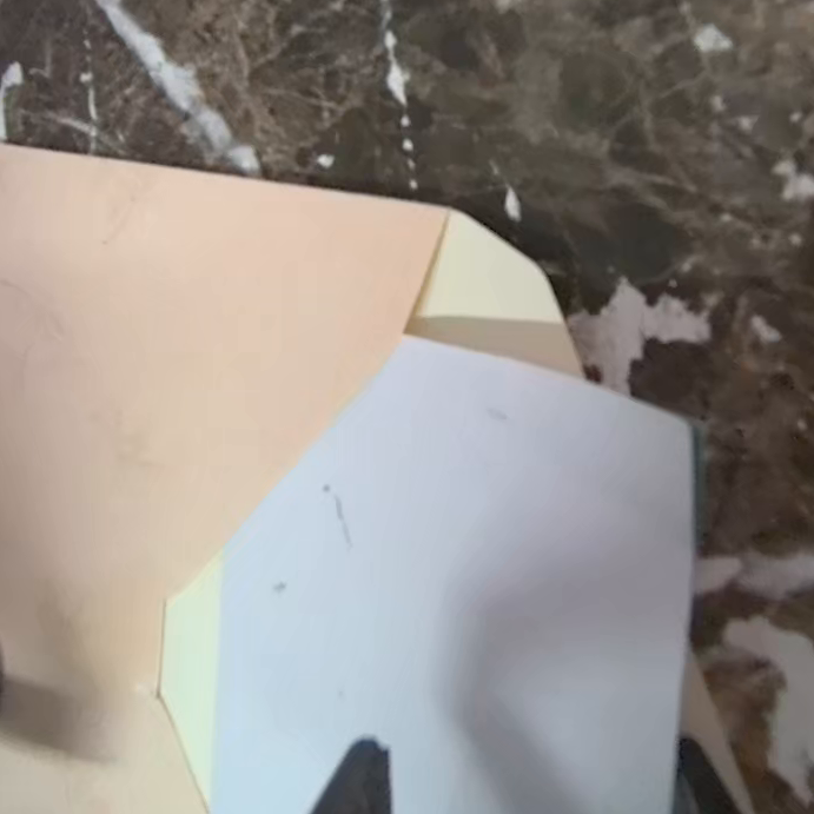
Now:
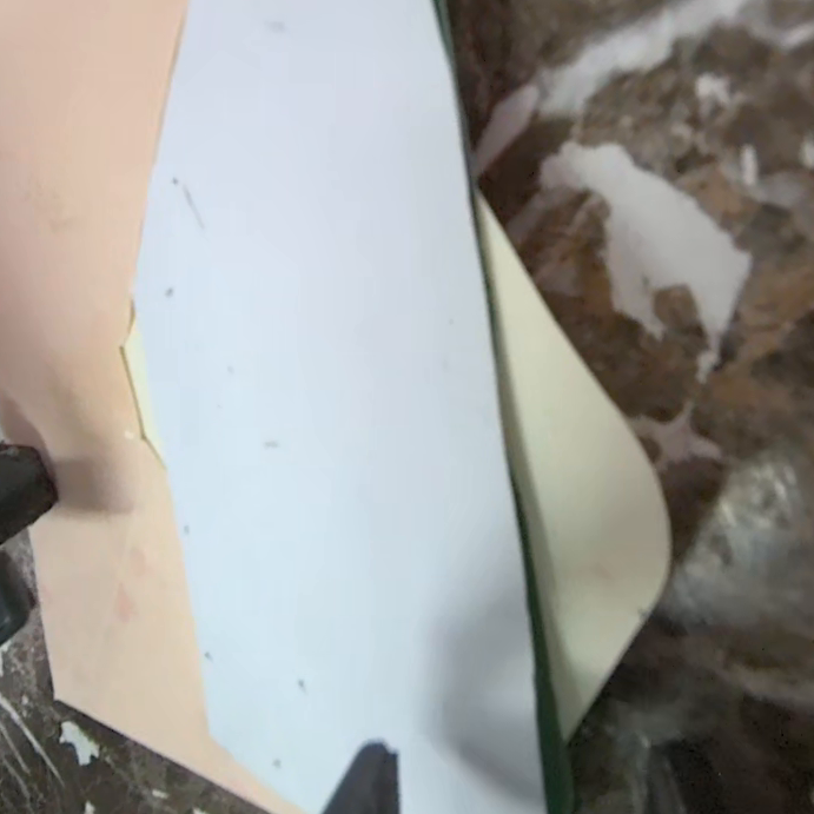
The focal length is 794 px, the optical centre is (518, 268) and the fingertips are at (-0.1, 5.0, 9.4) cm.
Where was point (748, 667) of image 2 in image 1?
out of view
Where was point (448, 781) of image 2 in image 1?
out of view
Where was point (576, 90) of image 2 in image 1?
[779, 580]
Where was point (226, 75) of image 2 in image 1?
[423, 431]
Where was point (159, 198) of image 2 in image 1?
[294, 494]
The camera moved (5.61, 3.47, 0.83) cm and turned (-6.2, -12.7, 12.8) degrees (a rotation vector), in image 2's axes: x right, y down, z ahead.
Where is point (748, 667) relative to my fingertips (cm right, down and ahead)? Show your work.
Same point in image 1: out of view, so can't triangulate
Depth ≈ 9.1 cm
Right of the camera ≈ 2.6 cm
Down from the camera ≈ 4.3 cm
Offset = (right, down, depth) - fingertips = (2.6, 4.3, 9.1) - (-0.1, 5.0, 9.4) = (2.7, -0.7, -0.3) cm
Would the fingertips close on that exact spot? maybe
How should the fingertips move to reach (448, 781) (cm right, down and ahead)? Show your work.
Same point in image 1: out of view, so can't triangulate
Depth ≈ 11.6 cm
Right of the camera ≈ -1.0 cm
Down from the camera ≈ 7.0 cm
Offset = (right, down, depth) - fingertips = (-1.0, 7.0, 11.6) - (-0.1, 5.0, 9.4) = (-0.9, 2.0, 2.2) cm
Would the fingertips close on that exact spot? no
